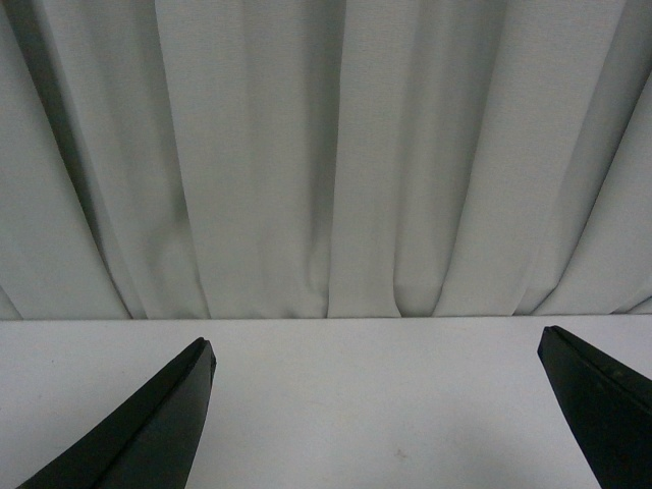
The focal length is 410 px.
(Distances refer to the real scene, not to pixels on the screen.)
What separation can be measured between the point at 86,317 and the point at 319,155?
36.0cm

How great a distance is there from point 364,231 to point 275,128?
0.13m

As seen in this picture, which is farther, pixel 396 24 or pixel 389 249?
pixel 389 249

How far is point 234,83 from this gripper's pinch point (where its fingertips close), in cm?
27.6

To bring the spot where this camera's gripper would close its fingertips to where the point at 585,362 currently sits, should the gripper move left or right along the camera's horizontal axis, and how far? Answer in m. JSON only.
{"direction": "right", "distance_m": 0.044}

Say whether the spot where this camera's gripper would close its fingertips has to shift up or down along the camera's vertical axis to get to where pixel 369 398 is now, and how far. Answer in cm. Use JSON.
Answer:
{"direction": "down", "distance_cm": 12.6}

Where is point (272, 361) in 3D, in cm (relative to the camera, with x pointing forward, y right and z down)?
(44.2, -5.9, 12.2)

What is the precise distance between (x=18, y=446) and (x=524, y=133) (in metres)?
0.52

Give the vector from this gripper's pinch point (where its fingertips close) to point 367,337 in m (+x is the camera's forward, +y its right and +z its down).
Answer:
(0.371, 0.040, 0.080)

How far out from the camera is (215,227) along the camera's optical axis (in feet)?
1.31

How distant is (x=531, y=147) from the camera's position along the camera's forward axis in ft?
1.10

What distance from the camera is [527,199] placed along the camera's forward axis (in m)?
0.36

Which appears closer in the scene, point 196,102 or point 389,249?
point 196,102

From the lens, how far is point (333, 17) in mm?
303

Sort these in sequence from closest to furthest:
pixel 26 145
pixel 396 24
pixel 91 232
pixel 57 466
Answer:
pixel 57 466 < pixel 396 24 < pixel 26 145 < pixel 91 232

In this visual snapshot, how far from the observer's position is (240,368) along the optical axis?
0.43m

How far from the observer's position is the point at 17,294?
1.548ft

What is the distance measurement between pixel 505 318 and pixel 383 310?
0.15 m

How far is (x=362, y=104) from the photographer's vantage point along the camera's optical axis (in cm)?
31.9

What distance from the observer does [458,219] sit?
40.6 centimetres

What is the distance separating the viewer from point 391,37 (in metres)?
0.29

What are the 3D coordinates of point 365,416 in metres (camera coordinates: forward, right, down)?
(0.384, 0.037, 0.159)

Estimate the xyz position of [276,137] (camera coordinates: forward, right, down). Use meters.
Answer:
(0.349, -0.043, -0.097)

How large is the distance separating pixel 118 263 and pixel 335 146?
0.28 meters

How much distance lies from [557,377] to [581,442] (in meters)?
0.01

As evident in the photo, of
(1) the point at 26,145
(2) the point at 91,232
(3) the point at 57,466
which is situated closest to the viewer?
(3) the point at 57,466
